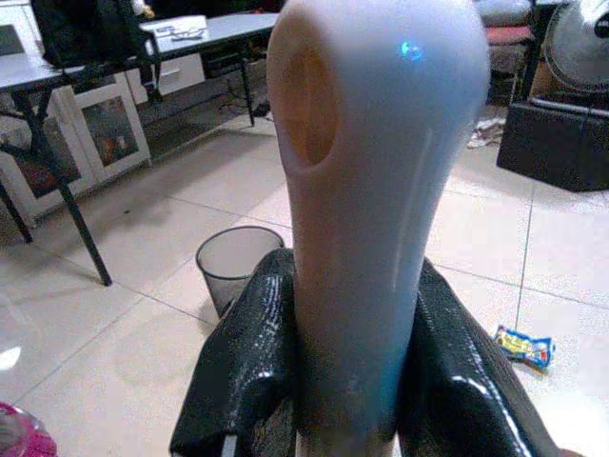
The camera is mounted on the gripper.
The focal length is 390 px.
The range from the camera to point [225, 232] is 108.6 cm.
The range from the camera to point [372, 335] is 6.0 cm.
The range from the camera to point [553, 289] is 115.4 cm.
